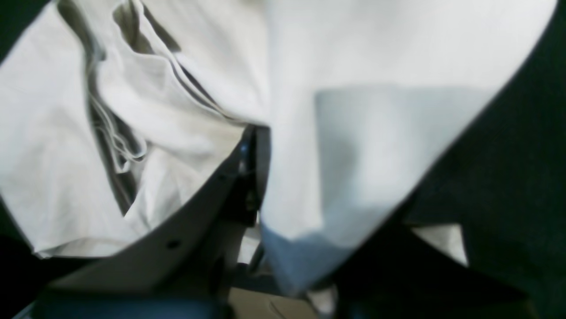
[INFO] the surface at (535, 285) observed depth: 14 centimetres
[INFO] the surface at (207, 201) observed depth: 7 centimetres
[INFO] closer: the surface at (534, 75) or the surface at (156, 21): the surface at (534, 75)
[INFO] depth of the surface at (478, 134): 12 centimetres
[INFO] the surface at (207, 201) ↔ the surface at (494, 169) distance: 14 centimetres
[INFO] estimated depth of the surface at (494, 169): 13 centimetres
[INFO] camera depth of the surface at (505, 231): 13 centimetres
